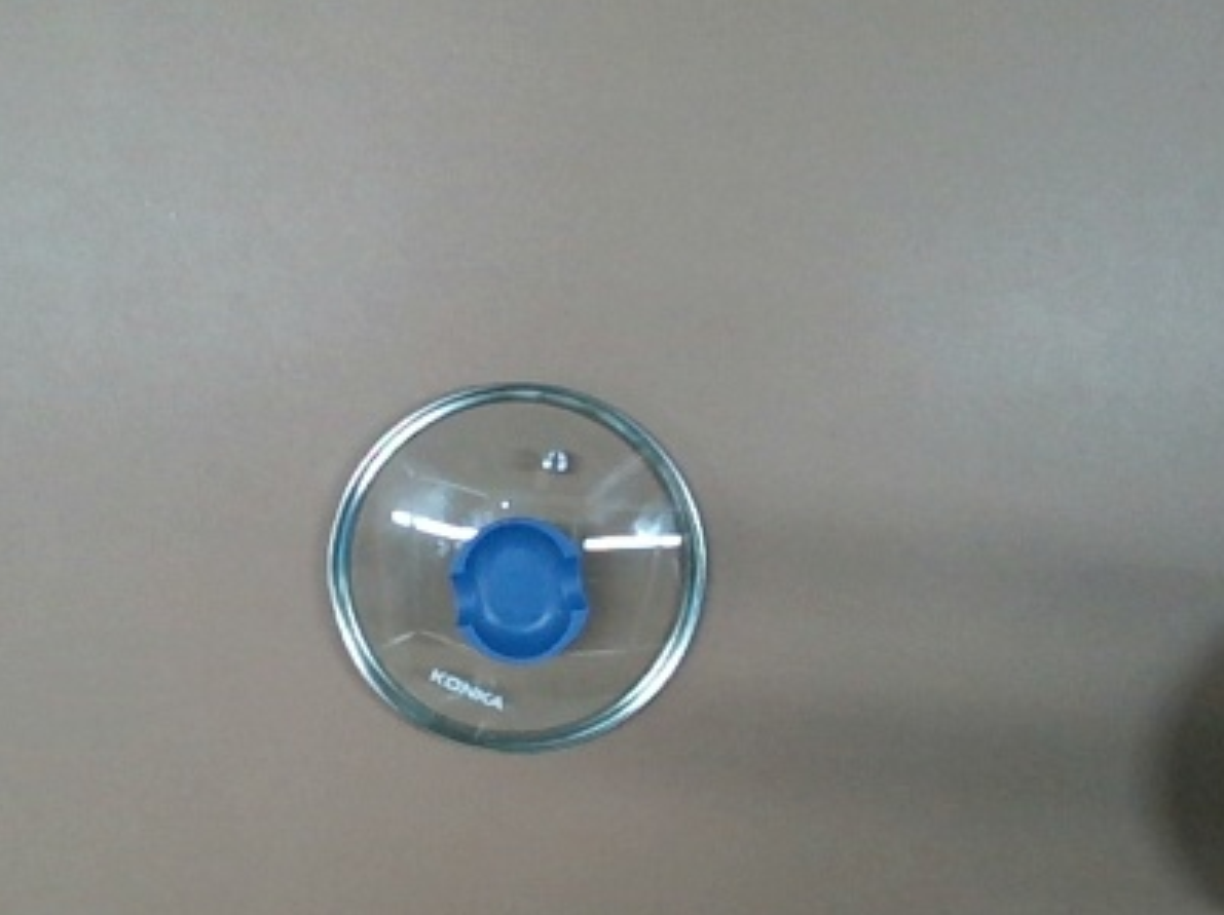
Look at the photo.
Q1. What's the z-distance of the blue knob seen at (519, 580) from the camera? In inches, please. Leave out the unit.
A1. 19.6

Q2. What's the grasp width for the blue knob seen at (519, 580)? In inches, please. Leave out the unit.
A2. 2.1

